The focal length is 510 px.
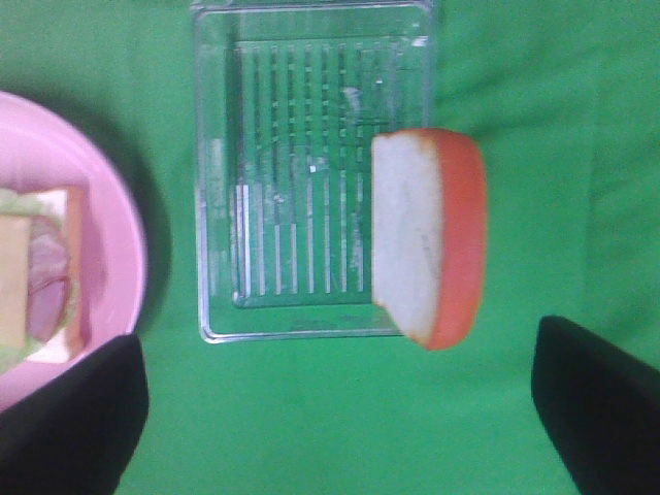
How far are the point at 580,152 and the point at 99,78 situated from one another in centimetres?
31.5

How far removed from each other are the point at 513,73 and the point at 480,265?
0.180m

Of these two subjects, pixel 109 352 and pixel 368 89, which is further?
pixel 368 89

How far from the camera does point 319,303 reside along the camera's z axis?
346 millimetres

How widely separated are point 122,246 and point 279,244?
102mm

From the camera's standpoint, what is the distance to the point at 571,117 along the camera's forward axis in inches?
13.21

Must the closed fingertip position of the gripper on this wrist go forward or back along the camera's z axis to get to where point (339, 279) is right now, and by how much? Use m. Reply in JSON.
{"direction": "forward", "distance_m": 0.224}

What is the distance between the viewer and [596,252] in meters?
0.342

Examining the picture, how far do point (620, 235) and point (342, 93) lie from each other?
8.04 inches

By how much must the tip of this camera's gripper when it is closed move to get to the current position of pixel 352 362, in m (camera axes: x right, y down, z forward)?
(0.015, 0.060, 0.230)

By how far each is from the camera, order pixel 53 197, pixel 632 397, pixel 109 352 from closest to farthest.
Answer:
pixel 632 397 → pixel 109 352 → pixel 53 197

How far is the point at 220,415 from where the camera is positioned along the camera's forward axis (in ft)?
1.161

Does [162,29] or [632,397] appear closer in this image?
[632,397]

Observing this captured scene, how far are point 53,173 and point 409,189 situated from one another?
23.3cm

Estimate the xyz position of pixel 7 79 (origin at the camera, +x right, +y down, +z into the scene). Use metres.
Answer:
(-0.209, -0.096, 0.337)

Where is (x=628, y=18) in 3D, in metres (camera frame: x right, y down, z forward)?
(0.189, -0.134, 0.330)

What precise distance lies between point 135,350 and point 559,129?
306 millimetres

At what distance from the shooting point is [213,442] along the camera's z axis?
1.167 ft

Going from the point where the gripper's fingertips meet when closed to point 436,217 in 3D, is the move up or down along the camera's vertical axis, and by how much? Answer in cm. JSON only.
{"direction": "up", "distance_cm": 3.6}

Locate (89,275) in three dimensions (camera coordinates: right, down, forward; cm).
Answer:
(-15.8, 3.1, 34.1)

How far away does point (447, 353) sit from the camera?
34.9cm

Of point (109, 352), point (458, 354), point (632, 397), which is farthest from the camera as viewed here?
point (458, 354)

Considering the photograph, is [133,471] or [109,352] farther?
[133,471]

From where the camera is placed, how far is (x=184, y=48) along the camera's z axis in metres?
0.334

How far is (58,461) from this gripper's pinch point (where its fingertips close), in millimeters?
57

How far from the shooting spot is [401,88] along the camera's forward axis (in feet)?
1.101

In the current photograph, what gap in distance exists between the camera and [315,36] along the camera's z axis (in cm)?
33.3
